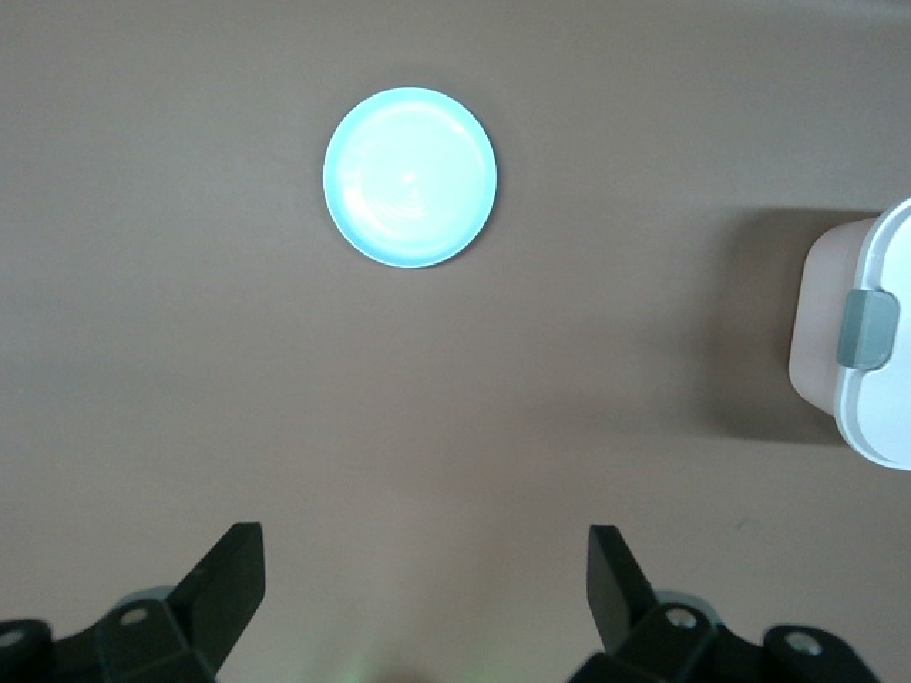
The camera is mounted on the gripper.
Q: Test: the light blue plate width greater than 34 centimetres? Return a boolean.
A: False
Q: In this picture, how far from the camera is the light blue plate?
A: 59.4 centimetres
